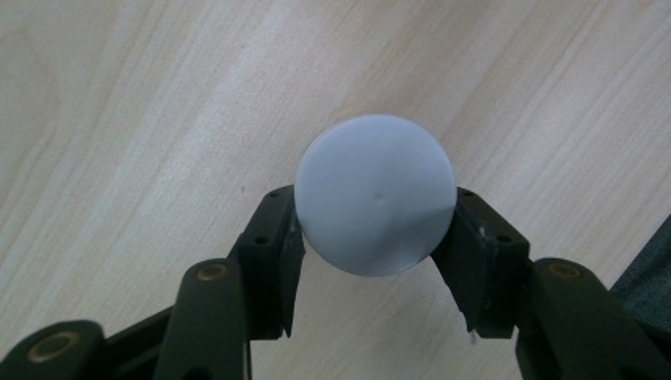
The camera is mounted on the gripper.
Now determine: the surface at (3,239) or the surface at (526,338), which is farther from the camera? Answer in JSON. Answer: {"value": "surface at (3,239)"}
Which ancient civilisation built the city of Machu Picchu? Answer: Machu Picchu was built by the Inca civilisation.
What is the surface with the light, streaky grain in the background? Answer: It appears to be a wooden or wood-effect surface, such as a tabletop or floor.
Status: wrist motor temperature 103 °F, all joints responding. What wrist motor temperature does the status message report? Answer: 103 °F
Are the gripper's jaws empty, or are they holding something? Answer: Holding something
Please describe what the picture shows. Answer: A black two-fingered gripper holds an object with a smooth, pale round top above a light wood-grain surface, with a bit of dark fabric visible at the right edge.
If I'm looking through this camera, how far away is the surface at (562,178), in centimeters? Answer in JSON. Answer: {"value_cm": 14.8}
